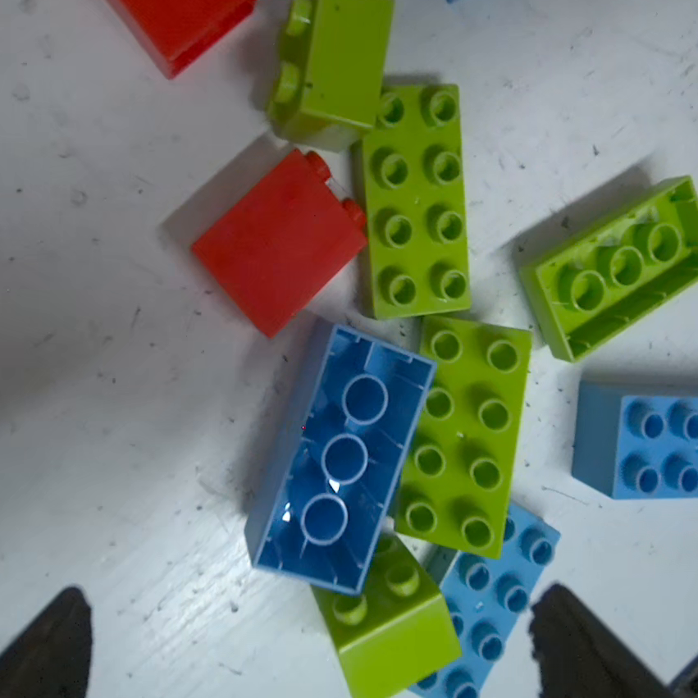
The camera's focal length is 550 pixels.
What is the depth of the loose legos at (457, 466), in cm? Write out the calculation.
Actual span ≈ 6.3 cm
Endpoints: (446, 547), (479, 323)
Apparent span = √((479 − 446)² + (547 − 323)²) = 226 px
Distance = focal length × actual span ÷ apparent span = 550 × 6.3 ÷ 226 = 15.3 cm
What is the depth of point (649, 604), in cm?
20.4
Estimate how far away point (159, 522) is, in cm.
16.1
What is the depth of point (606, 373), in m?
0.194
